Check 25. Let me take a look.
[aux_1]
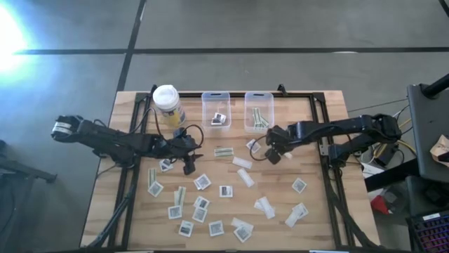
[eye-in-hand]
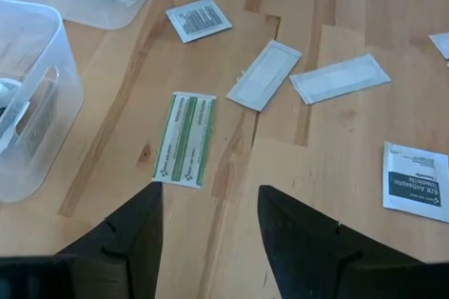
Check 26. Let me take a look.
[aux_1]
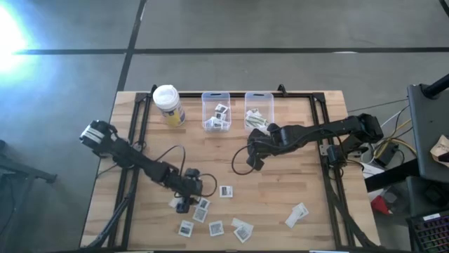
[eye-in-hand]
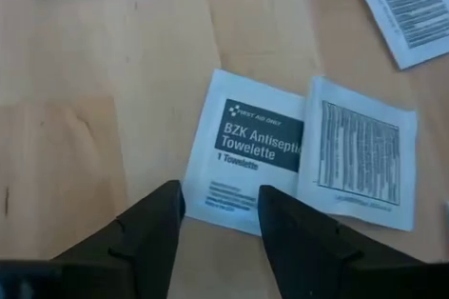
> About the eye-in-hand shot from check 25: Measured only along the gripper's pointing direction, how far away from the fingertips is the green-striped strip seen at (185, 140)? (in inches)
5.9 inches
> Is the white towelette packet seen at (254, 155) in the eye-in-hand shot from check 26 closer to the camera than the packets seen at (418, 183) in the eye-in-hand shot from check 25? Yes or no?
yes
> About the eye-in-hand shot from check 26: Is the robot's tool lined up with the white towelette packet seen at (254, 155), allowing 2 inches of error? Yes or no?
yes
